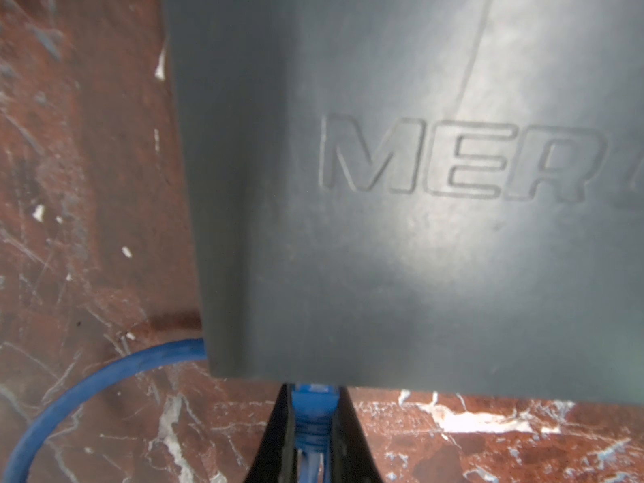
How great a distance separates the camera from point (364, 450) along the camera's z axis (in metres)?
0.065

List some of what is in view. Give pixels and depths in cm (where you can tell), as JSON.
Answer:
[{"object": "blue plug", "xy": [313, 407], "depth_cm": 7.7}, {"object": "switch", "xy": [433, 210]}]

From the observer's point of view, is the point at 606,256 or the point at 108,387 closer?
the point at 606,256

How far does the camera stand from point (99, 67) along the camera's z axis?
6.4 centimetres

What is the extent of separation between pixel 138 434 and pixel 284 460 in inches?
3.47

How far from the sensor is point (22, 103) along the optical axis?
0.067 m

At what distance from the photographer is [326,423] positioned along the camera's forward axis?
0.078 metres

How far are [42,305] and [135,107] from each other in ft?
0.239

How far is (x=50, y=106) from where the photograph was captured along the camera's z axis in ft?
0.220

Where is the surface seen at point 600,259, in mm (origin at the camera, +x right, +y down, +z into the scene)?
(63, 4, 64)

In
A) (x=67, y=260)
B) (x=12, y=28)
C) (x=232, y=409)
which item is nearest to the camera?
(x=12, y=28)

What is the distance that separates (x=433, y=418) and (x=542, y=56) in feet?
0.358

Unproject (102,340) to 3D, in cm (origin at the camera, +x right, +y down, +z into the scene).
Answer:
(-7.7, 3.3, 9.4)

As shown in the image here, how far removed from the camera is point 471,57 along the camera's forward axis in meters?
0.053

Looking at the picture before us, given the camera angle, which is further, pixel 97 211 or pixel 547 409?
pixel 547 409

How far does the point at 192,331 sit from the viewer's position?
0.092 m

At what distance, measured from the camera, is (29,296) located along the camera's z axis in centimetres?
8.8

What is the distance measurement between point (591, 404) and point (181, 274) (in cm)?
14.9
